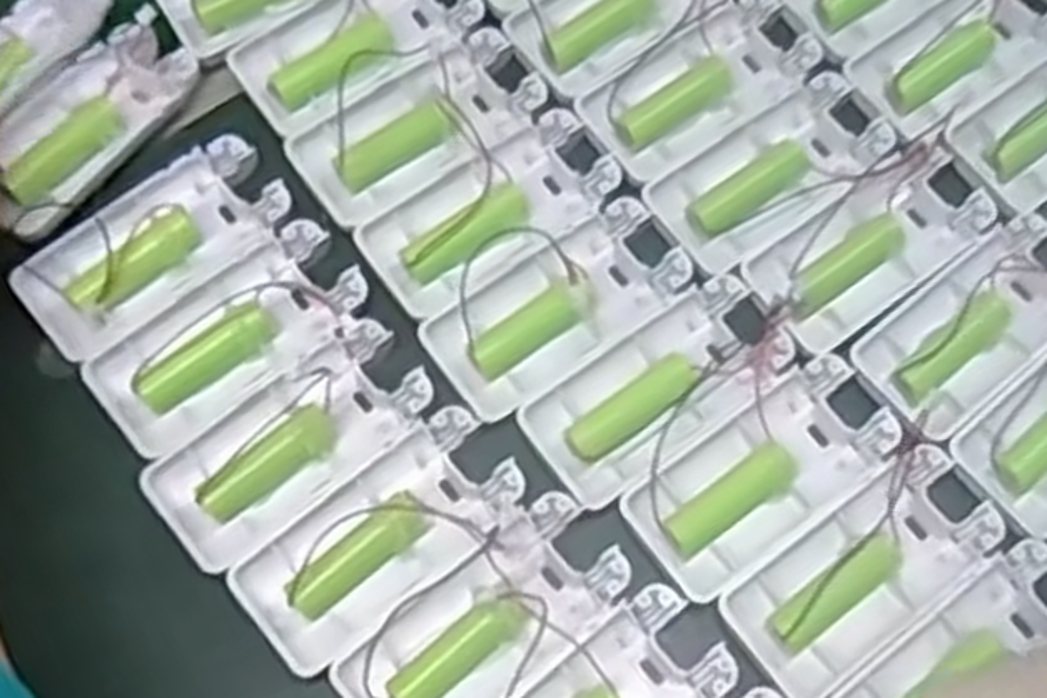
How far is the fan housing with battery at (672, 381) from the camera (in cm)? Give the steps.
Edge pixels: (565, 488), (782, 332)
Actual size ≈ 9.3 cm
Apparent size = sqrt((782 - 565)^2 + (488 - 332)^2) = 267 px
Focal length ≈ 1260 px
Depth = focal length * actual size / apparent size = 1260 * 9.3 / 267 = 43.9 cm
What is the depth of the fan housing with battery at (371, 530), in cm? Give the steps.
Edge pixels: (291, 669), (517, 494)
Actual size ≈ 9.3 cm
Apparent size = sqrt((517 - 291)^2 + (669 - 494)^2) = 286 px
Depth = focal length * actual size / apparent size = 1260 * 9.3 / 286 = 41.0 cm
